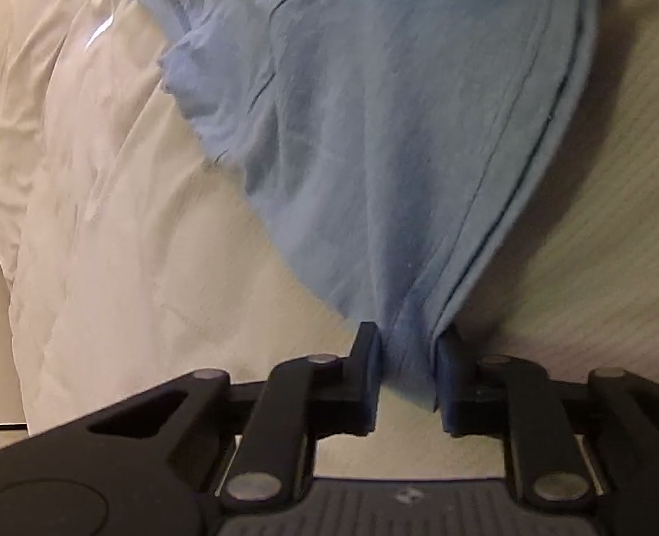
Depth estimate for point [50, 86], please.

Maybe 0.646 m.

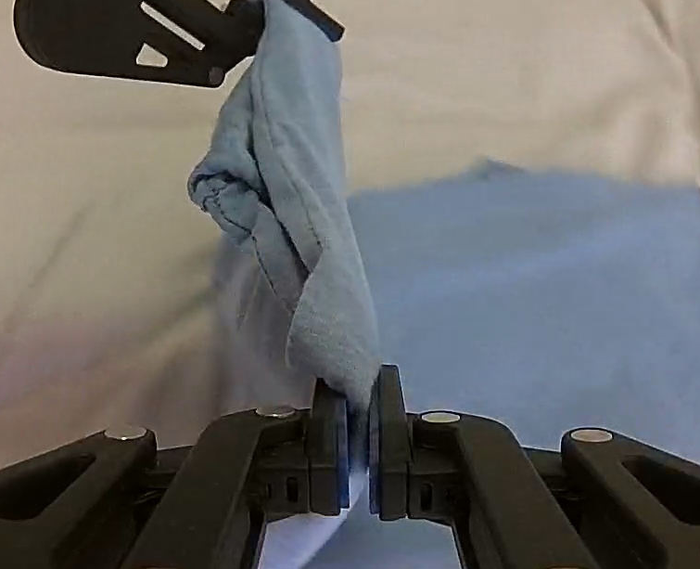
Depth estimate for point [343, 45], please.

Maybe 0.564 m.

